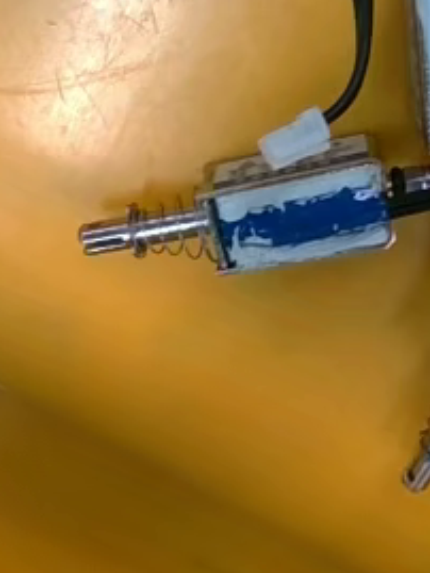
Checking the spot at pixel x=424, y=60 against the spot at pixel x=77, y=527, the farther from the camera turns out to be the spot at pixel x=77, y=527.
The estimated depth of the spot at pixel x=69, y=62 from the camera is 14.1 cm.
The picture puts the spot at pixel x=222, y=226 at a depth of 13.6 cm.
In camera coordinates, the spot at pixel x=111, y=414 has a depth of 17.6 cm.
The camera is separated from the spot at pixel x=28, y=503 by 16.1 cm.
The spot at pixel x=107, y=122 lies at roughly 14.5 cm from the camera.
